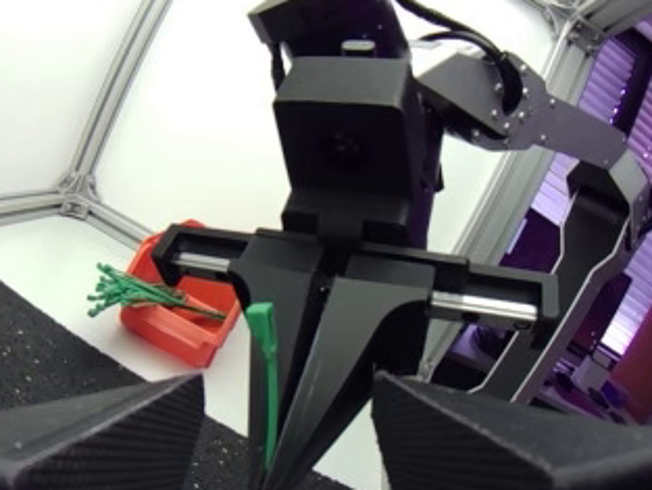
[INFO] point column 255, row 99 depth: 81cm
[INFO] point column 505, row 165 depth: 77cm
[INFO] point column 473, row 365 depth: 131cm
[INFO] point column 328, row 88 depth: 14cm
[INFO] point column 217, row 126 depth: 83cm
